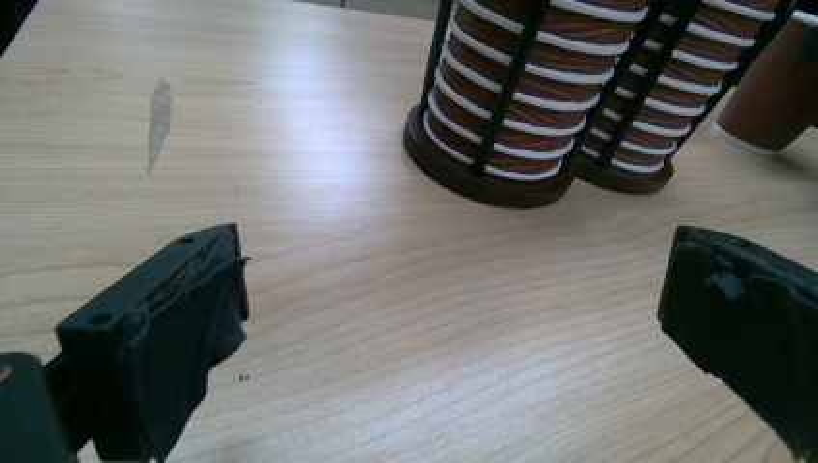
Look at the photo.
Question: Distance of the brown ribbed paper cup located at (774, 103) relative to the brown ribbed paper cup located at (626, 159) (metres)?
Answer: 0.228

